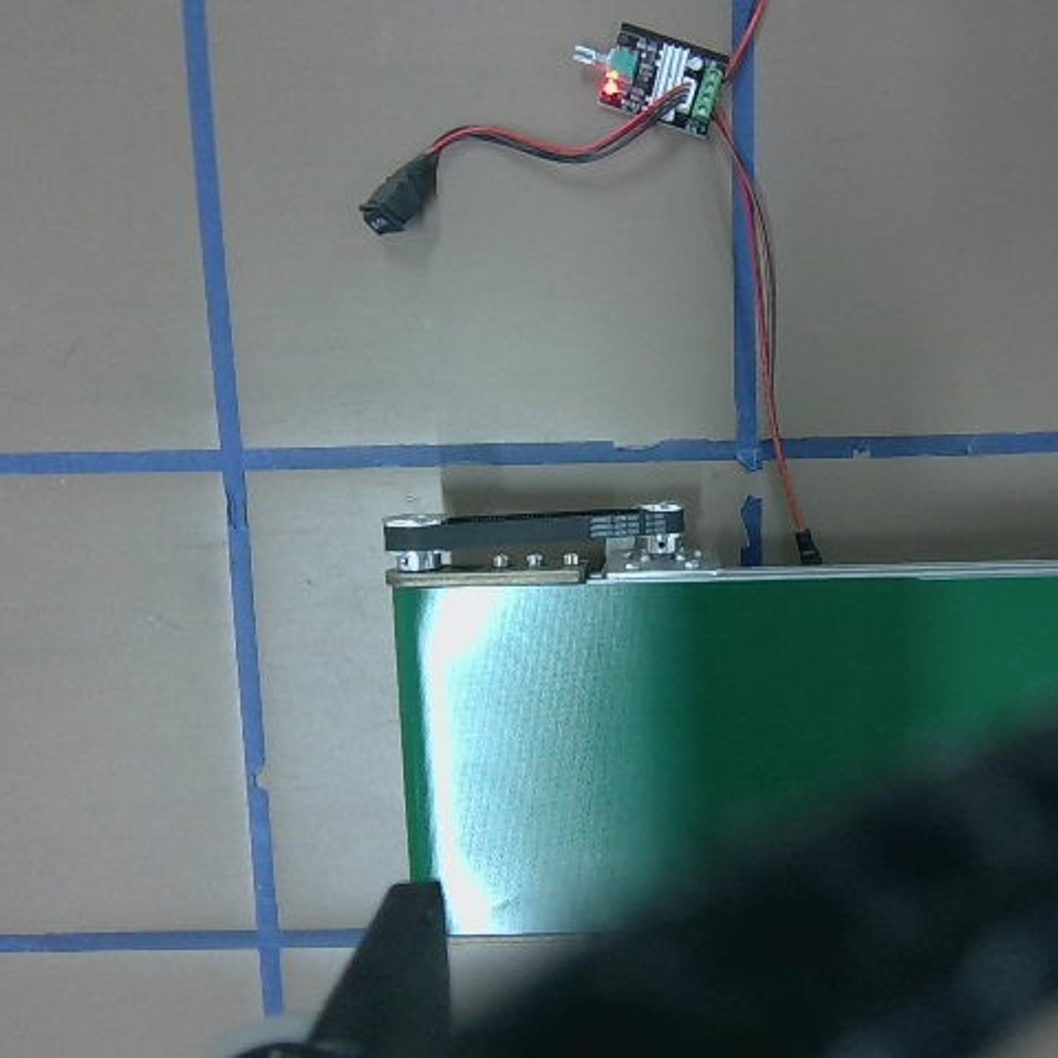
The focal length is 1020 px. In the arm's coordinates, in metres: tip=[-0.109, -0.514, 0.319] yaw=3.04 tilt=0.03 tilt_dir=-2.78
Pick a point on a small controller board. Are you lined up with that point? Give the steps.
Small controller board: pixel (646, 65)
Where the gripper would land: (690, 610)
Offset right in the image ≈ -0.012 m
Offset up in the image ≈ 0.232 m
Image right, in the arm's axes = (cos(yaw), sin(yaw)) = (cos(3.04), sin(3.04)) = (-0.995, 0.101)
Image up, in the arm's axes = (-sin(yaw), cos(yaw)) = (-0.101, -0.995)
Move = offset right * image right + offset up * image up = -0.012 * (-0.995, 0.101) + 0.232 * (-0.101, -0.995) = (-0.011, -0.232) m
Goal = tip + move = (-0.109, -0.514) + (-0.011, -0.232) = (-0.120, -0.746) m
Distance to move = sqrt((-0.011)^2 + (-0.232)^2) = 0.232 m
Lined up (within 0.02 m)? 0.232 >= 0.02, so no
